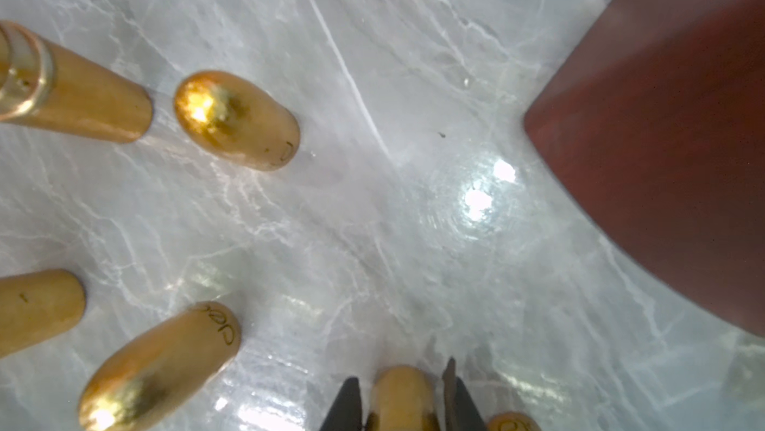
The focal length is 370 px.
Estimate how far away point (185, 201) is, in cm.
10.9
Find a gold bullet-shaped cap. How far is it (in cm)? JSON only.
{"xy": [149, 378], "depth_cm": 7.5}
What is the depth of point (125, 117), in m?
0.100
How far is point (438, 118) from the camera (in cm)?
11.0
